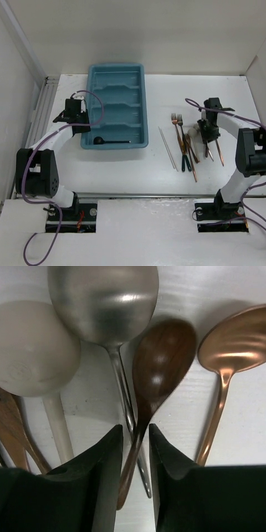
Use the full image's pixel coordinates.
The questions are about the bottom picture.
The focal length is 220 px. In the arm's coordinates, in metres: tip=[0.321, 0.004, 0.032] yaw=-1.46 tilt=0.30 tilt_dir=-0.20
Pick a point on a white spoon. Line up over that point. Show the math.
White spoon: pixel (29, 349)
Spot straight below the gripper: (135, 428)
Error right in the image ≈ -0.045 m
Error up in the image ≈ 0.065 m
Image right, in the arm's axes = (cos(yaw), sin(yaw)) = (cos(-1.46), sin(-1.46)) = (0.111, -0.994)
Image up, in the arm's axes = (-sin(yaw), cos(yaw)) = (0.994, 0.111)
Move = error right × image right + error up × image up = -0.045 × (0.111, -0.994) + 0.065 × (0.994, 0.111) = (0.060, 0.052) m
Target = tip + move = (0.321, 0.004) + (0.060, 0.052) = (0.381, 0.056) m
Distance to move = √(0.060² + 0.052²) = 0.079 m
Lined up before moving (within 0.02 m)? 0.079 ≥ 0.02, so no
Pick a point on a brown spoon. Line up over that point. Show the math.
Brown spoon: pixel (164, 360)
Spot straight below the gripper: (135, 428)
Error right in the image ≈ 0.016 m
Error up in the image ≈ 0.055 m
Image right, in the arm's axes = (cos(yaw), sin(yaw)) = (cos(-1.46), sin(-1.46)) = (0.111, -0.994)
Image up, in the arm's axes = (-sin(yaw), cos(yaw)) = (0.994, 0.111)
Move = error right × image right + error up × image up = 0.016 × (0.111, -0.994) + 0.055 × (0.994, 0.111) = (0.056, -0.010) m
Target = tip + move = (0.321, 0.004) + (0.056, -0.010) = (0.377, -0.006) m
Distance to move = √(0.056² + (-0.010)²) = 0.057 m
Lined up before moving (within 0.02 m)? 0.057 ≥ 0.02, so no
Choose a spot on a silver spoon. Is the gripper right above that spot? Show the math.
Silver spoon: pixel (103, 299)
Spot straight below the gripper: (135, 428)
Error right in the image ≈ -0.011 m
Error up in the image ≈ 0.084 m
Image right, in the arm's axes = (cos(yaw), sin(yaw)) = (cos(-1.46), sin(-1.46)) = (0.111, -0.994)
Image up, in the arm's axes = (-sin(yaw), cos(yaw)) = (0.994, 0.111)
Move = error right × image right + error up × image up = -0.011 × (0.111, -0.994) + 0.084 × (0.994, 0.111) = (0.082, 0.020) m
Target = tip + move = (0.321, 0.004) + (0.082, 0.020) = (0.403, 0.024) m
Distance to move = √(0.082² + 0.020²) = 0.084 m
Lined up (within 0.02 m)? 0.084 ≥ 0.02, so no
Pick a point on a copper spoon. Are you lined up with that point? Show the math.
Copper spoon: pixel (248, 335)
Spot straight below the gripper: (135, 428)
Error right in the image ≈ 0.059 m
Error up in the image ≈ 0.064 m
Image right, in the arm's axes = (cos(yaw), sin(yaw)) = (cos(-1.46), sin(-1.46)) = (0.111, -0.994)
Image up, in the arm's axes = (-sin(yaw), cos(yaw)) = (0.994, 0.111)
Move = error right × image right + error up × image up = 0.059 × (0.111, -0.994) + 0.064 × (0.994, 0.111) = (0.070, -0.052) m
Target = tip + move = (0.321, 0.004) + (0.070, -0.052) = (0.391, -0.048) m
Distance to move = √(0.070² + (-0.052)²) = 0.087 m
Lined up (within 0.02 m)? 0.087 ≥ 0.02, so no
